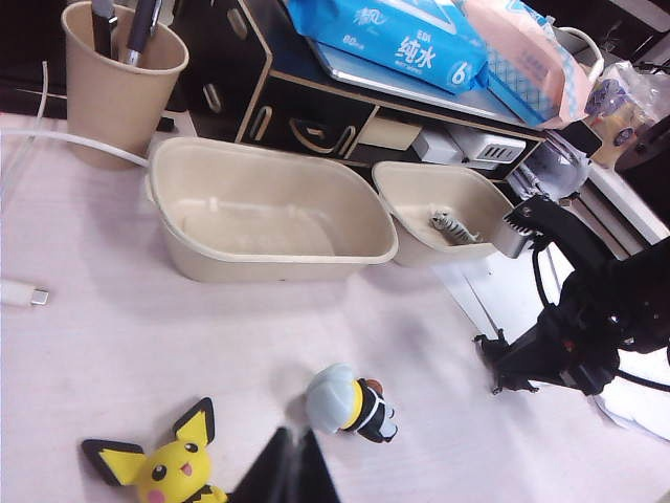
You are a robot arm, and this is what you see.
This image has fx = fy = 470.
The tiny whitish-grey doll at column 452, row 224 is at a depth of 50.5 cm.
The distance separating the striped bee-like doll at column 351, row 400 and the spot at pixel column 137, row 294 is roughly 14.6 cm.
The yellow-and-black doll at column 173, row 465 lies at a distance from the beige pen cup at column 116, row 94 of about 22.3 cm.
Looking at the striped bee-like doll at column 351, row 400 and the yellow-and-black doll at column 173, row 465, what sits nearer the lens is the yellow-and-black doll.
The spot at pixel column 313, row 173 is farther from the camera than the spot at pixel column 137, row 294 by 10.8 cm.
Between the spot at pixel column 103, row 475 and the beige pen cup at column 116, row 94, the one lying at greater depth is the beige pen cup at column 116, row 94.
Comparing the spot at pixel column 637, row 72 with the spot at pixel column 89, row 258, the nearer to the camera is the spot at pixel column 89, row 258.
